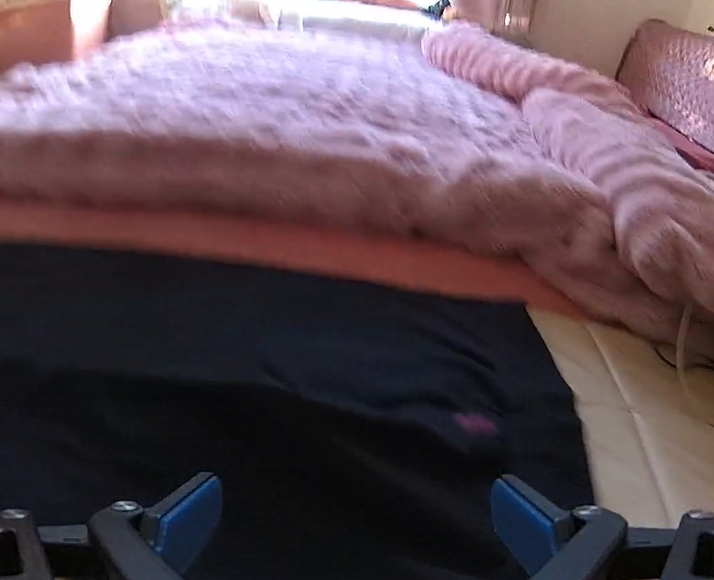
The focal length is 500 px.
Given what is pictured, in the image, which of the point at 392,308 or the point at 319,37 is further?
the point at 319,37

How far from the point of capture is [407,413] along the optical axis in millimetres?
355

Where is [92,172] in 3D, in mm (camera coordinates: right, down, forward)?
(-325, -155, 566)

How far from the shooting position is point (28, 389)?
1.079 ft

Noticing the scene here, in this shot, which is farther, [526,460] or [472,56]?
[472,56]

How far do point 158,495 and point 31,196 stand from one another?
19.66 inches

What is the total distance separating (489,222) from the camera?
59.1cm

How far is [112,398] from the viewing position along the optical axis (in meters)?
0.330

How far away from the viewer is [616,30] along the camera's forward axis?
2.026 m

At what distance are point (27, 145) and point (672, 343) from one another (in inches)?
33.35

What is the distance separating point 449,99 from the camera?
3.993ft

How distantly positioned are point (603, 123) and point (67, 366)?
0.845 m

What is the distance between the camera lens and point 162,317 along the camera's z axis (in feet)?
1.401

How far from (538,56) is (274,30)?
43.59 inches

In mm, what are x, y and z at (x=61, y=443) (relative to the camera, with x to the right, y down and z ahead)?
(-206, 100, 301)

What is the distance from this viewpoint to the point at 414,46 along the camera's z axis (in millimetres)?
2053

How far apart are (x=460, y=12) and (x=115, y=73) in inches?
64.17

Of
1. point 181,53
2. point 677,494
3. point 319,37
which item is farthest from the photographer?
point 319,37

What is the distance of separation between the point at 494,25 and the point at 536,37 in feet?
0.685

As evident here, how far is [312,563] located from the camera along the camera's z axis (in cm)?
26.4

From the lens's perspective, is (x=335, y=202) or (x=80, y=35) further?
(x=80, y=35)

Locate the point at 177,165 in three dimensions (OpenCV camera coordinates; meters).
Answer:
(-0.210, -0.152, 0.571)

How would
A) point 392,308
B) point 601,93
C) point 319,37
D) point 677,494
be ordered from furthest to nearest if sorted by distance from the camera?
point 319,37 → point 601,93 → point 392,308 → point 677,494
